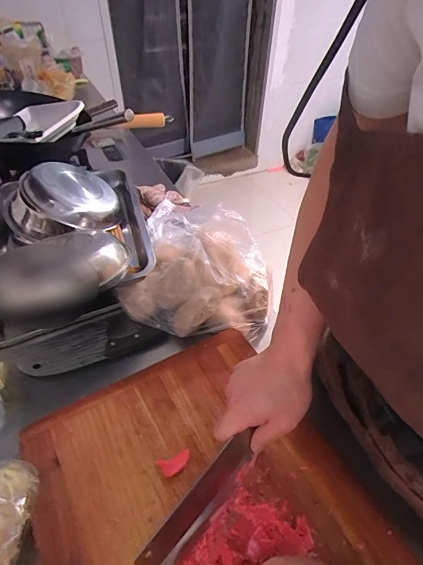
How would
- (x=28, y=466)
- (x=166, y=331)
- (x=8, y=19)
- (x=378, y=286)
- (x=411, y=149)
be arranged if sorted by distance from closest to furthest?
(x=411, y=149)
(x=378, y=286)
(x=28, y=466)
(x=166, y=331)
(x=8, y=19)

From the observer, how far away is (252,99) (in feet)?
6.987

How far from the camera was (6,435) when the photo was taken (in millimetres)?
477

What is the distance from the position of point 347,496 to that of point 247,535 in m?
0.130

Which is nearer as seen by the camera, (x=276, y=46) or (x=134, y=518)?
(x=134, y=518)

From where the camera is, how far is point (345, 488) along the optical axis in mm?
413

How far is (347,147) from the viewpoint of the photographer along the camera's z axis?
0.247 m

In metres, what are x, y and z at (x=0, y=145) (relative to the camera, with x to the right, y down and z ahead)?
(-0.481, -0.313, 0.777)

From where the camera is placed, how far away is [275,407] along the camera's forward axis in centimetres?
35.9

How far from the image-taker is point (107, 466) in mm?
420

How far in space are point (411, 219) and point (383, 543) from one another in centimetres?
37.4

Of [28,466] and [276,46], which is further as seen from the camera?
[276,46]

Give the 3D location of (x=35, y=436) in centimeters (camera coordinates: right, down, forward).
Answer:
(-23.0, 20.1, 44.4)

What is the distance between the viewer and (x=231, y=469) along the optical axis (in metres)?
0.377

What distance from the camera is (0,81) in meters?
1.229

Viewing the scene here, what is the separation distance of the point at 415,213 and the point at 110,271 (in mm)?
437

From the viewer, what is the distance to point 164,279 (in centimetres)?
54.4

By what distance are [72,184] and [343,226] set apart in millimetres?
555

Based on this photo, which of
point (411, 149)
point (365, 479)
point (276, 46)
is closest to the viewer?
point (411, 149)

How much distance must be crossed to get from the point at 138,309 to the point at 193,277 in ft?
0.374

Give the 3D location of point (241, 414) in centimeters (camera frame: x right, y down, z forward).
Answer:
(3.1, 14.0, 36.0)

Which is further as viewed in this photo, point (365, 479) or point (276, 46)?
point (276, 46)

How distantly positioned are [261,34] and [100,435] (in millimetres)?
2158
